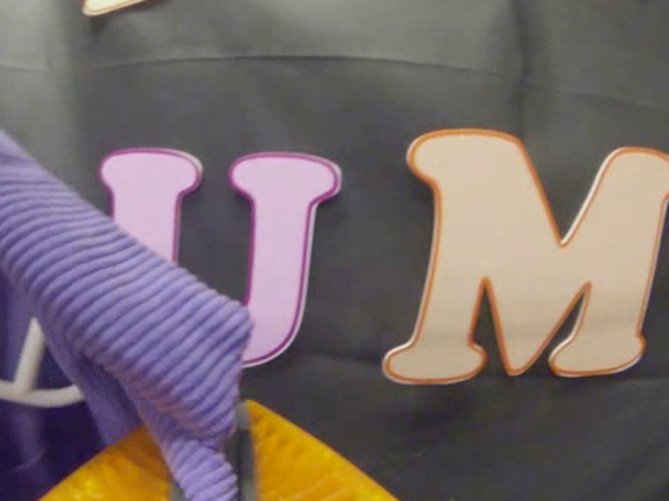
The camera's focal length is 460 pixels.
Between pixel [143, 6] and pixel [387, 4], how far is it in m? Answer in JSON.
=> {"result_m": 0.336}
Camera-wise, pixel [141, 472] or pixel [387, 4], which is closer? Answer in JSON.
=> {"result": "pixel [141, 472]"}
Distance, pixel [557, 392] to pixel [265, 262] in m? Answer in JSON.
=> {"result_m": 0.398}
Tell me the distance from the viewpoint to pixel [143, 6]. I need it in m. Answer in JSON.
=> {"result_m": 0.485}
